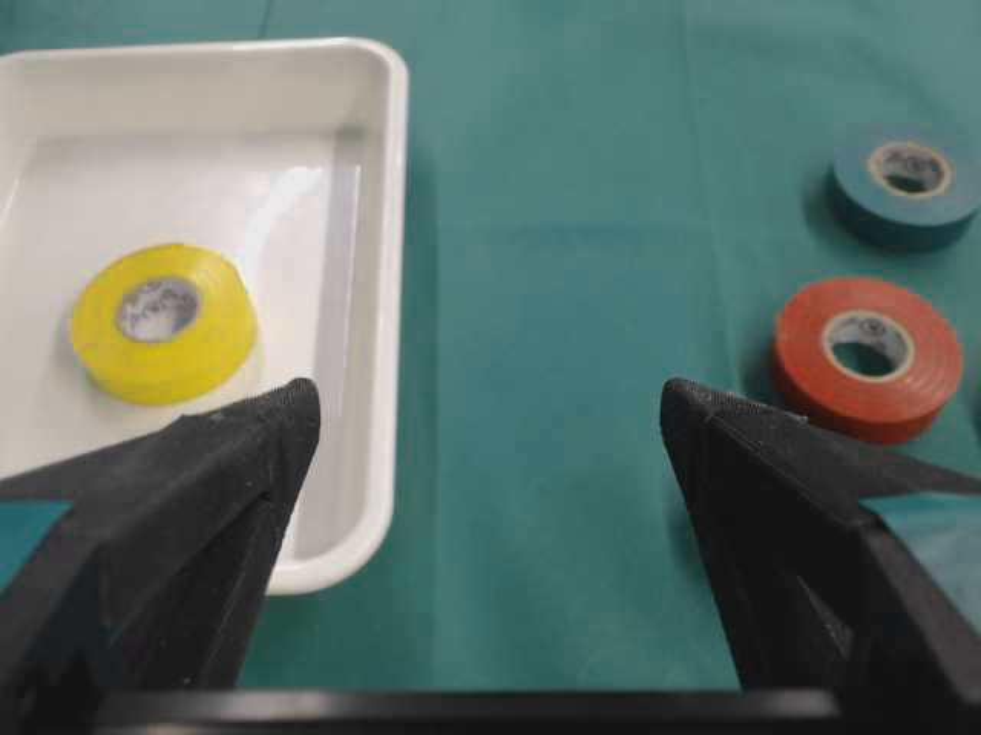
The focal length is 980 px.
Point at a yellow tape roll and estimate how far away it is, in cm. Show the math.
Location: (164, 320)
Opposite edges: (85, 364), (242, 286)
Size in pixels = sqrt((242 - 85)**2 + (364 - 286)**2) = 175 px
True size ~ 7.2 cm
Depth = focal length * true size / size in pixels = 980 * 7.2 / 175 = 40.3 cm
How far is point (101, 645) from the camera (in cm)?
9.1
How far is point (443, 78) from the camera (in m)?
0.533
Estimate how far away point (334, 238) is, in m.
0.466
